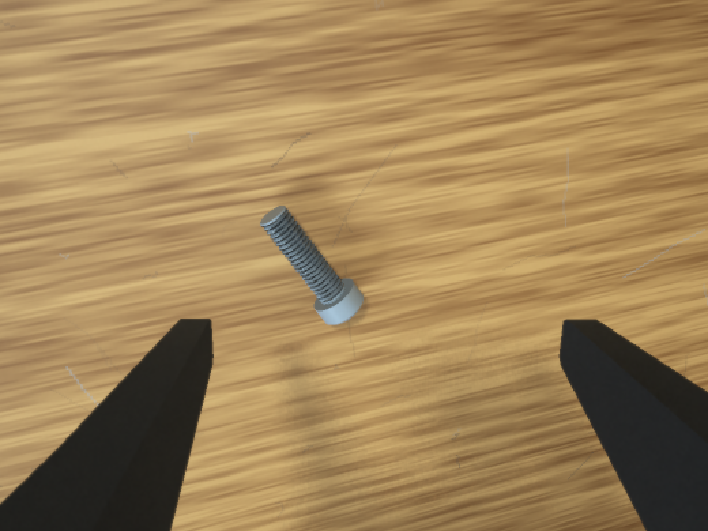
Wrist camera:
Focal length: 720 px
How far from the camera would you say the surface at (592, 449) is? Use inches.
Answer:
9.3
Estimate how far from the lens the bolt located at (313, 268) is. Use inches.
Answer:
7.1
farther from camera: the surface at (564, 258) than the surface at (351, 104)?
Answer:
Yes
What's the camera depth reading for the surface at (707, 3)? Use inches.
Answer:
8.0
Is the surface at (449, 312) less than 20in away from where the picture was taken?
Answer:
Yes
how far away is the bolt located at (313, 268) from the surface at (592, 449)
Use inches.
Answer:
4.7
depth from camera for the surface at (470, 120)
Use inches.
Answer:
7.5
